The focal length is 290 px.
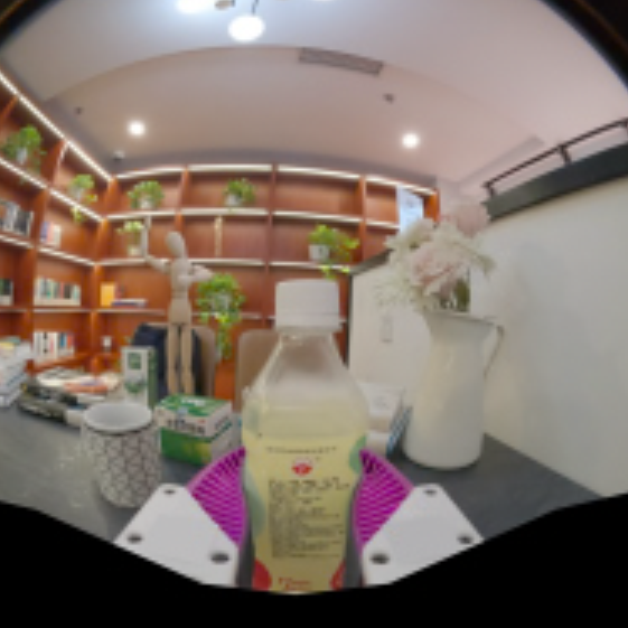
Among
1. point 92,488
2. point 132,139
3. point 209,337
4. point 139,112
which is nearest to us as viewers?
point 92,488

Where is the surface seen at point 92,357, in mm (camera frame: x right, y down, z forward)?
(-2015, 377, 2090)

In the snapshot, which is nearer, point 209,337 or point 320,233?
point 209,337

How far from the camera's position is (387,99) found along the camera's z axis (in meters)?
1.551

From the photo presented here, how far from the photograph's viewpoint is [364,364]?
1189 mm

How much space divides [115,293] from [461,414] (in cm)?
270.7

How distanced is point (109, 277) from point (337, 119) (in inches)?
96.25

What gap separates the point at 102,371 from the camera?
2.205 m

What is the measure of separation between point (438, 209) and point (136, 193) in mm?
2810

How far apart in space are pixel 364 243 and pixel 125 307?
2.177 m

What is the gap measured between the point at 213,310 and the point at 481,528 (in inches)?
89.80

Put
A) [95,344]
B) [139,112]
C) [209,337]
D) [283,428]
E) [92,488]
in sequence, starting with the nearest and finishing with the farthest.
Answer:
[283,428] < [92,488] < [209,337] < [139,112] < [95,344]

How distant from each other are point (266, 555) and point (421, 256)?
33.7cm

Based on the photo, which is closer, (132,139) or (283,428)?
(283,428)

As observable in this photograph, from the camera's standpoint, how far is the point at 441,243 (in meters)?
0.330

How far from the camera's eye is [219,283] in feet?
7.369

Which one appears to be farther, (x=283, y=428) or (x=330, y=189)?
(x=330, y=189)

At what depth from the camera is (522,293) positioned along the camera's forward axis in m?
0.383

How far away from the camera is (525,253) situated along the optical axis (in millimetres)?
373

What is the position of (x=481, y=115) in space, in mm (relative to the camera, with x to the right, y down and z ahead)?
(1288, -1504, 1510)

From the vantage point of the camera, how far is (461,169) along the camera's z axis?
7.683ft

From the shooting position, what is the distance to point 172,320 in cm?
42.9

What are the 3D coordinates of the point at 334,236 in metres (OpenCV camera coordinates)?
(0.169, -0.634, 2.349)
